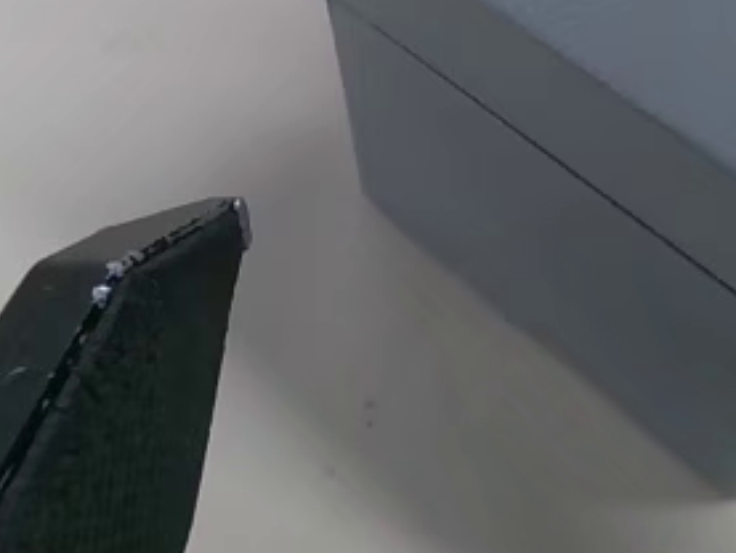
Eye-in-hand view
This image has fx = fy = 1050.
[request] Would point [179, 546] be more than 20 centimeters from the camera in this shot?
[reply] No.
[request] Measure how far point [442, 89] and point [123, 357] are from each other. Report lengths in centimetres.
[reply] 5.7 centimeters.
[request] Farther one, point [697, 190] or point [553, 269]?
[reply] Point [553, 269].
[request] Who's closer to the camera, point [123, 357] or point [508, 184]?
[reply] Point [123, 357].
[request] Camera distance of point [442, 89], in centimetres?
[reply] 11.9 centimeters.
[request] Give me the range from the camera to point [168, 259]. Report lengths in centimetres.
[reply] 8.5 centimeters.
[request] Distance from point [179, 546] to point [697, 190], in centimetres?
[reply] 5.4 centimeters.
